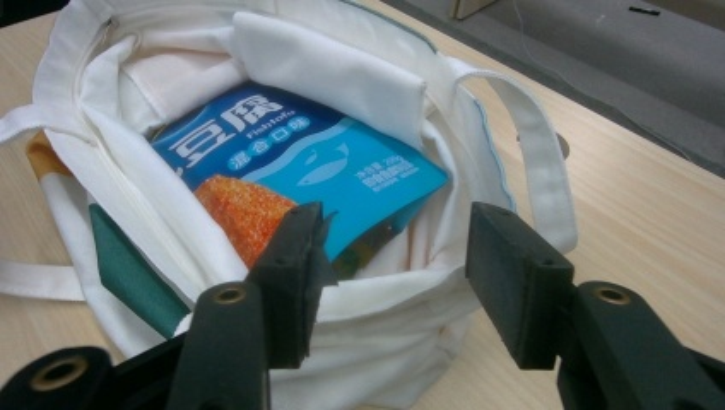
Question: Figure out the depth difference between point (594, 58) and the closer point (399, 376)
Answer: 146.6 cm

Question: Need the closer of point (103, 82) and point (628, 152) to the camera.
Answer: point (103, 82)

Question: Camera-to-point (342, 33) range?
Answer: 24.9 cm

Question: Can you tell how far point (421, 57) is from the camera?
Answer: 23.1 cm

